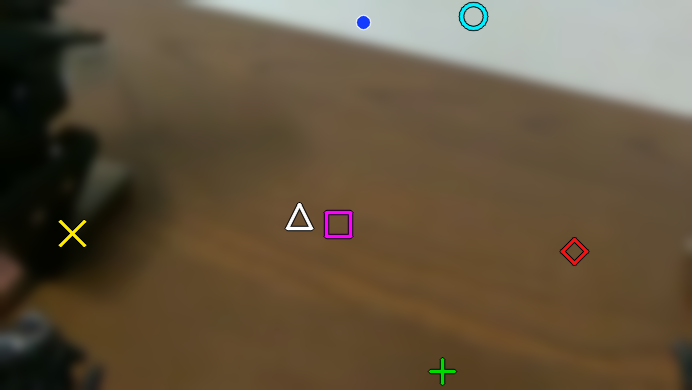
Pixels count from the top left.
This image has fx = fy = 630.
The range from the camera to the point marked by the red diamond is 37.6 centimeters.
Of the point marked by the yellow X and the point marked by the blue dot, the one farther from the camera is the point marked by the blue dot.
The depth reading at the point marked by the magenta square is 37.7 centimeters.
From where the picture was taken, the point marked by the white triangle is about 38.1 centimeters away.
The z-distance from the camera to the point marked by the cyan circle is 56.6 centimeters.
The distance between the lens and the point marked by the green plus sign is 29.8 centimeters.
